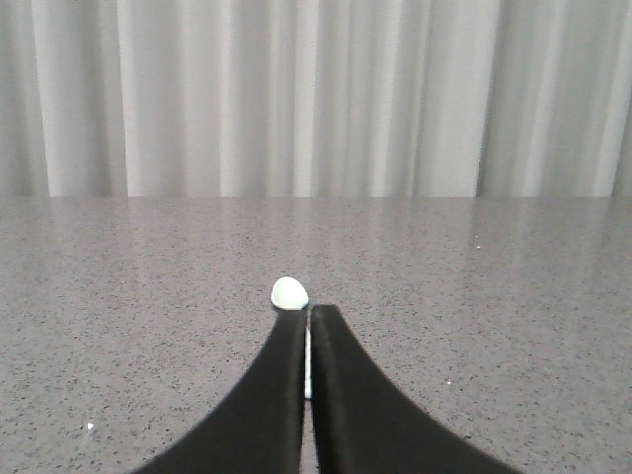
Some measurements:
Operator: i need the depth for the spot at pixel 37,314
Roughly is fine. Reply in plain English.
Robot: 40 cm or so.
Operator: How far is the spot at pixel 503,311 from where the picture was taken? Roughly is fine. Reply in plain English.
Robot: The camera is 43 cm from the spot at pixel 503,311.
Operator: Determine whether the spot at pixel 513,81 is positioned farther from the camera than the spot at pixel 59,396. (yes/no)
Robot: Yes.
Operator: Distance from camera to the spot at pixel 340,153 minus distance to the spot at pixel 87,293: what is it? Roughly is fine. Reply in plain English.
Robot: Depth difference is 39 cm.
Operator: depth from camera for the spot at pixel 156,259
Roughly is fine. Reply in plain English.
Robot: About 52 cm.
